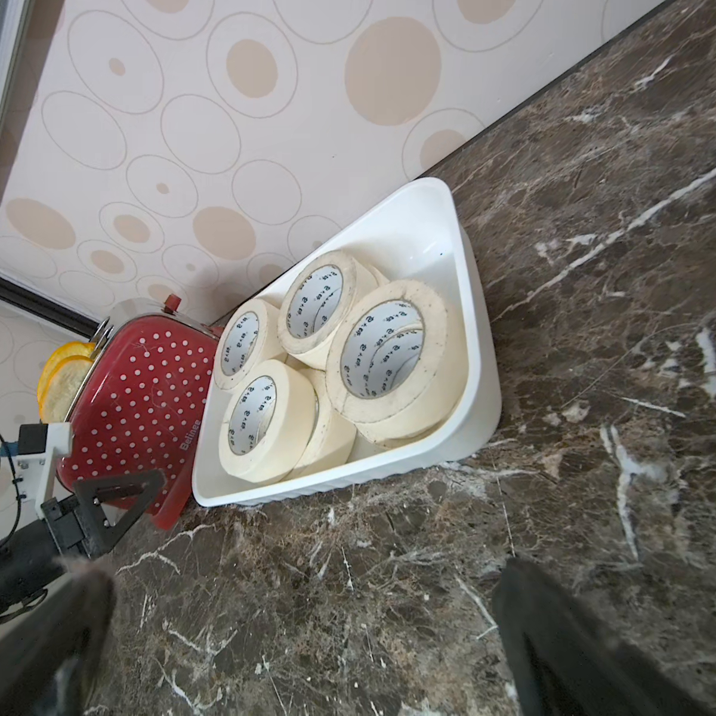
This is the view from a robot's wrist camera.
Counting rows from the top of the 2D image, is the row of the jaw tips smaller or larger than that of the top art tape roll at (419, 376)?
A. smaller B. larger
B
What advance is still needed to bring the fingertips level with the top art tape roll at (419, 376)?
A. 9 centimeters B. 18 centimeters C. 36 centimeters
B
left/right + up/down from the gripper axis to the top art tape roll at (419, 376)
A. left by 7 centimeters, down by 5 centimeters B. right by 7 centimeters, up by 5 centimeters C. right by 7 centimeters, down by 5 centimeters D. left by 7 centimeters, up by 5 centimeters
C
